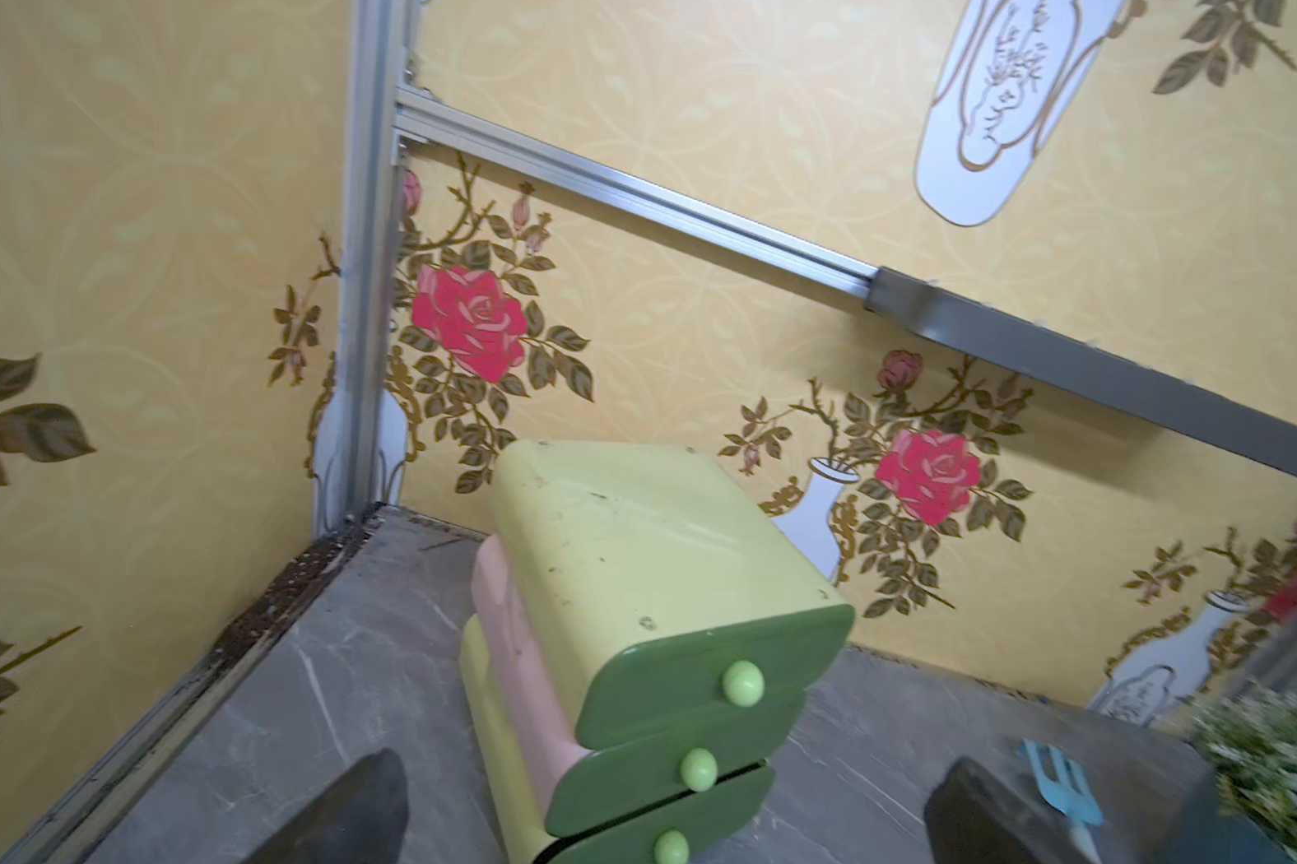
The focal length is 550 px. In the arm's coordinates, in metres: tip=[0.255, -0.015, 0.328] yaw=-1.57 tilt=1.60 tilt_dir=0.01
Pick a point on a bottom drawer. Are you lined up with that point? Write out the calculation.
Bottom drawer: at (632, 861)
Where the gripper would land if it went straight down: below the picture
Offset right in the picture ≈ 0.072 m
Offset up in the picture ≈ 0.170 m
Picture right, in the arm's axes = (cos(yaw), sin(yaw)) = (cos(-1.57), sin(-1.57)) = (0.001, -1.000)
Picture up, in the arm's axes = (-sin(yaw), cos(yaw)) = (1.000, 0.001)
Move = offset right × picture right + offset up × picture up = 0.072 × (0.001, -1.000) + 0.170 × (1.000, 0.001) = (0.170, -0.072) m
Target = tip + move = (0.255, -0.015) + (0.170, -0.072) = (0.425, -0.087) m
Distance to move = √(0.170² + (-0.072)²) = 0.185 m
Lined up (within 0.02 m)? 0.185 ≥ 0.02, so no
